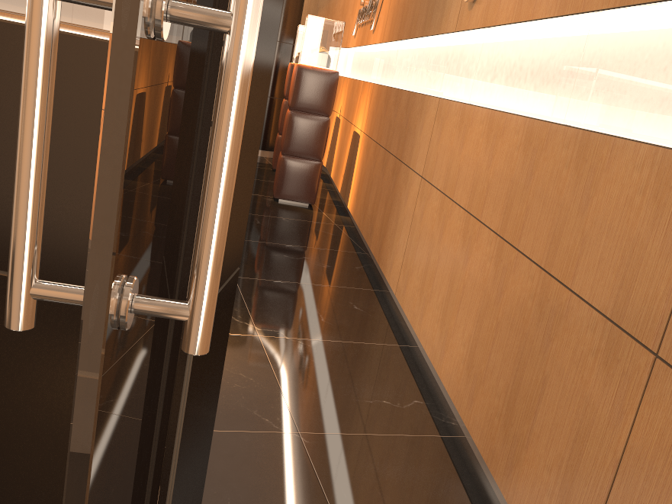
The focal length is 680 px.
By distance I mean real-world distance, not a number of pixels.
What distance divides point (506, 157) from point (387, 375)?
1.32 meters

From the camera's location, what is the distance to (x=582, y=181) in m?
2.30

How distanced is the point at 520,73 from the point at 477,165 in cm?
52

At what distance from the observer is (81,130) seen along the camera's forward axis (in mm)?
1353

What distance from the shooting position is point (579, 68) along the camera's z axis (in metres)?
2.47

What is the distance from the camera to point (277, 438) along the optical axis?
2.78m

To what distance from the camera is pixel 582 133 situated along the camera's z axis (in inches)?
92.7

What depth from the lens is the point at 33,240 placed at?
0.55 meters

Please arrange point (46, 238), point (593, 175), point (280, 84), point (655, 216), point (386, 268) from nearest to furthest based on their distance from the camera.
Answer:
point (46, 238) < point (655, 216) < point (593, 175) < point (386, 268) < point (280, 84)

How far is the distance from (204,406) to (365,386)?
5.90ft

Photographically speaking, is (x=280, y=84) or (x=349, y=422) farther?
(x=280, y=84)

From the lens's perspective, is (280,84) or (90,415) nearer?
(90,415)

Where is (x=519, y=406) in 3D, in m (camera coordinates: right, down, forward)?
(0.67, 0.57, 2.50)

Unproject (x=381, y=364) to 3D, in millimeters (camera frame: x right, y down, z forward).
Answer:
(247, 617, 3726)

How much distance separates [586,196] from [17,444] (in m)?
1.83

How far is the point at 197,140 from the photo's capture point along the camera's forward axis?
1.06 metres

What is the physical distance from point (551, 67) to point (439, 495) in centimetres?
174

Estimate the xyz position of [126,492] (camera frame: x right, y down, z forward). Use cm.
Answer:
(-26, 30, 84)

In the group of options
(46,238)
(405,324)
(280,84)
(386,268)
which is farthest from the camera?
(280,84)

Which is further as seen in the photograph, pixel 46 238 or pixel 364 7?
pixel 364 7

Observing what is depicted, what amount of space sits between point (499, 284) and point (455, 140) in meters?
1.23

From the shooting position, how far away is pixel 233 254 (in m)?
1.68

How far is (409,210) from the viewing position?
4628 mm
